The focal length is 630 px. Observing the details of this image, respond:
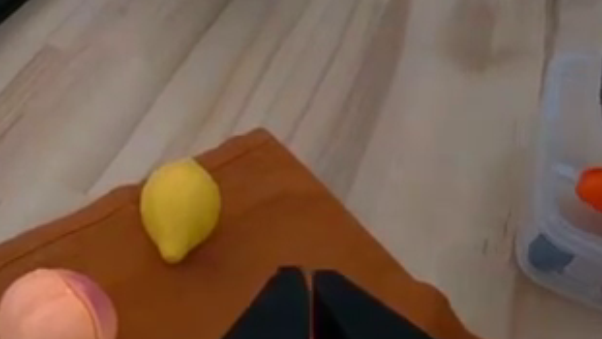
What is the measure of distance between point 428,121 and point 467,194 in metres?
0.07

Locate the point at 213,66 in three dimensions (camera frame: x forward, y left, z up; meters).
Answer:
(0.457, 0.064, 0.074)

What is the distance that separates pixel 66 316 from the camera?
0.27 metres

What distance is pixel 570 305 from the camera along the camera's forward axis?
0.39 metres

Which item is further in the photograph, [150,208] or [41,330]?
[150,208]

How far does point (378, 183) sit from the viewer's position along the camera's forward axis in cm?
41.6

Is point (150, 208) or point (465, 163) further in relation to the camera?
point (465, 163)

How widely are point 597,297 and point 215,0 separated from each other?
1.142 feet

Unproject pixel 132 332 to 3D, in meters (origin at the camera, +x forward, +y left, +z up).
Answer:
(0.308, 0.085, -0.082)

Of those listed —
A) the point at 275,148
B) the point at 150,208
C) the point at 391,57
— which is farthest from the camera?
the point at 391,57

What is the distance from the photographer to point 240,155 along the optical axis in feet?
1.31

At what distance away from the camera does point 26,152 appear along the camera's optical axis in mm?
371

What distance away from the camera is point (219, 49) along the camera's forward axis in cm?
47.1

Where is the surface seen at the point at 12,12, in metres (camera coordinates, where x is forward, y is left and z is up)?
(0.449, 0.212, 0.115)

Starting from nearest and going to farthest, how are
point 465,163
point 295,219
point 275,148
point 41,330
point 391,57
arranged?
point 41,330 < point 295,219 < point 275,148 < point 465,163 < point 391,57

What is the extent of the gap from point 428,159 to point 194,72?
0.18 m

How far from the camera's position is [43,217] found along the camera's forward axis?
0.34 m

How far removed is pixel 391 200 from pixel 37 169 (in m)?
0.22

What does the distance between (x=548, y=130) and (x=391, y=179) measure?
99mm

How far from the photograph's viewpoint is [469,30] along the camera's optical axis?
0.56 metres

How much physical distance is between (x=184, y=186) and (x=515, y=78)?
0.31 m

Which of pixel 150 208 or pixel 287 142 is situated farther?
pixel 287 142

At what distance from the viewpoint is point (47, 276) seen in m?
0.28
